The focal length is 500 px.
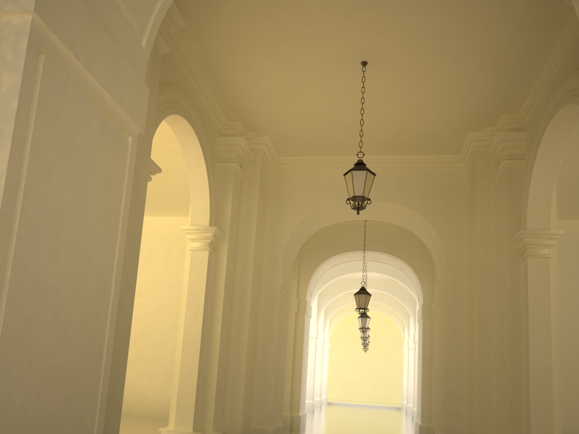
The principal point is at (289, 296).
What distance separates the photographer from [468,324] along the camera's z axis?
1030 centimetres

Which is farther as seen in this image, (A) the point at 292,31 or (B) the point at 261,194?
(B) the point at 261,194

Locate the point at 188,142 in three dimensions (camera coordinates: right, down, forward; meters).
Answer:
(-1.77, -2.70, 8.69)

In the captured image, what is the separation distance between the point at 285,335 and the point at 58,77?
9382 mm

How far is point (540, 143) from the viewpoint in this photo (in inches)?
310

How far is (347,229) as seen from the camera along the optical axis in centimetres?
1584

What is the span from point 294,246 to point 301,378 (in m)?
4.94

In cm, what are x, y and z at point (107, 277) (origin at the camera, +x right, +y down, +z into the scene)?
(-143, -15, 387)

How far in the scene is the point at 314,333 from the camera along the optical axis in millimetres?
24493

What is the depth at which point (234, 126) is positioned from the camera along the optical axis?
33.0 ft

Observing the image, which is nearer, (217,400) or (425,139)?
(217,400)

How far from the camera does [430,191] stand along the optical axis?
1104 cm

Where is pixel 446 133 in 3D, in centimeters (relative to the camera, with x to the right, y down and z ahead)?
(316, -328, 997)

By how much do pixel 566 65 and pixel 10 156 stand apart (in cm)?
750

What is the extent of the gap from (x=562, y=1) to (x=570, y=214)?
30.3ft

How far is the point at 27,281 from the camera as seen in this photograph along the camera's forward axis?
298 cm

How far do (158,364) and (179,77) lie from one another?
10.3m

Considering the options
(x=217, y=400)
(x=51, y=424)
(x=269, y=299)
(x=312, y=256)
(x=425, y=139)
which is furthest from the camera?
(x=312, y=256)

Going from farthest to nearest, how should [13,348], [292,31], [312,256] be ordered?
[312,256], [292,31], [13,348]

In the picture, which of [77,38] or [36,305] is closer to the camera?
[36,305]

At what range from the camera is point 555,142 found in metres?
7.81

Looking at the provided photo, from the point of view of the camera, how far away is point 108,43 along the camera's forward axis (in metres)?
3.71

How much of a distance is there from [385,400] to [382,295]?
1115 centimetres
